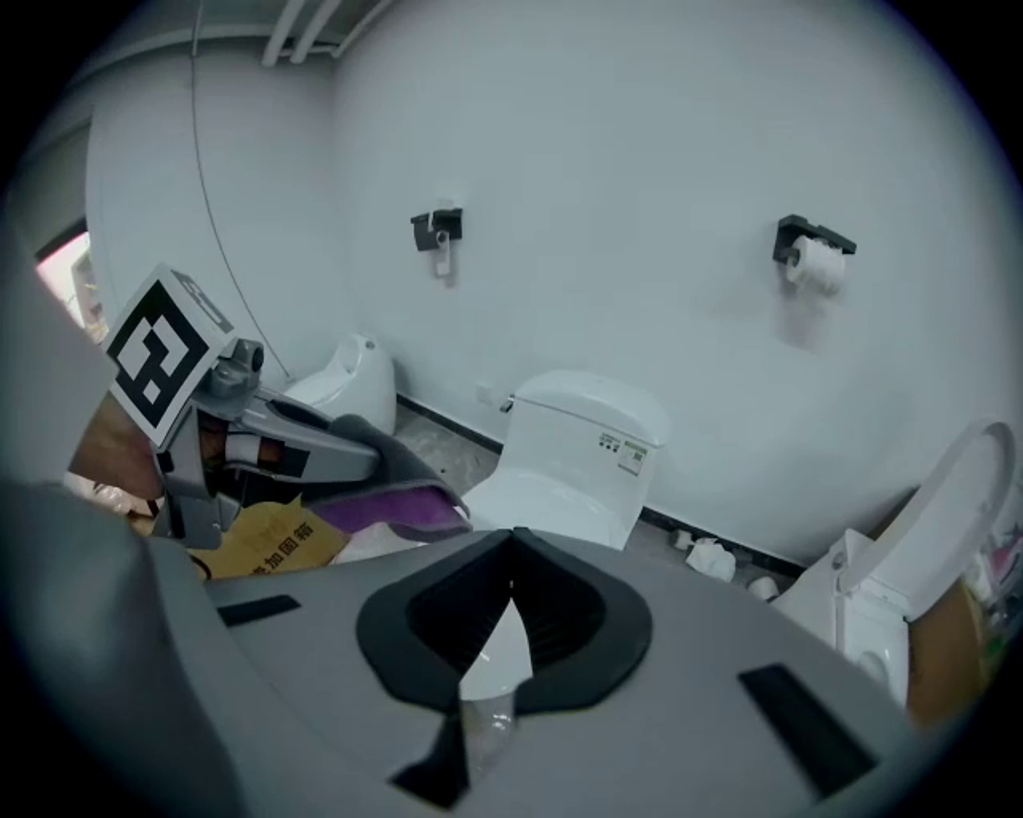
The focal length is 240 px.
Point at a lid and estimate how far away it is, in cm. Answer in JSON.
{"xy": [598, 398], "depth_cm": 48.6}
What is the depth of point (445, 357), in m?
1.141
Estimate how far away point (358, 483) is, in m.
0.161
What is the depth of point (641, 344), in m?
0.621
